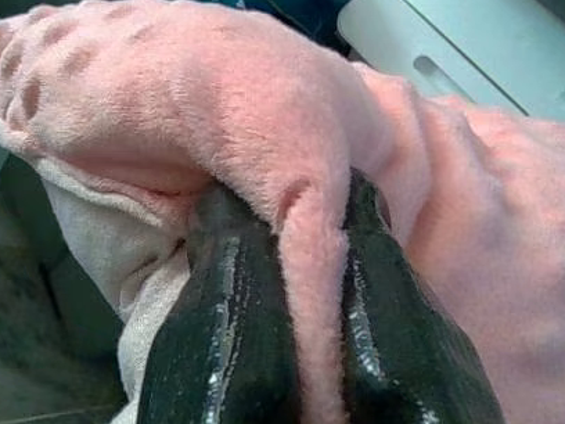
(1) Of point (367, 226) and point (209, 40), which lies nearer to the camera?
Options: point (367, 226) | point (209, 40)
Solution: point (367, 226)
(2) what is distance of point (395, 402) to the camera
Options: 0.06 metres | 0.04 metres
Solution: 0.06 metres
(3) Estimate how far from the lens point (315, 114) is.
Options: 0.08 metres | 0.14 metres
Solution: 0.08 metres
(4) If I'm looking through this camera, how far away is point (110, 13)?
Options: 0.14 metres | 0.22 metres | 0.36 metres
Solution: 0.14 metres
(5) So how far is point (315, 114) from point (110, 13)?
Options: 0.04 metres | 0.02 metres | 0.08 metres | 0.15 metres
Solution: 0.08 metres
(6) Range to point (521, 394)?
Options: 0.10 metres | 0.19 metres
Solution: 0.10 metres
